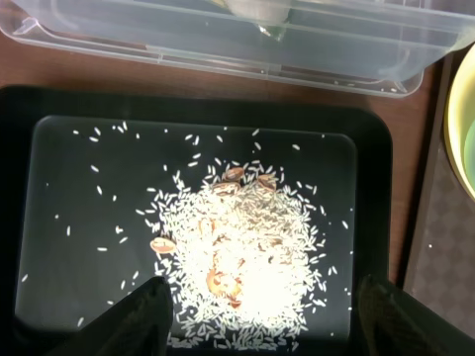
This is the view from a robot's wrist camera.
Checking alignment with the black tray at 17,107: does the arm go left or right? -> left
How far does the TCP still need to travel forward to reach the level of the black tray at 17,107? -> 14.5 centimetres
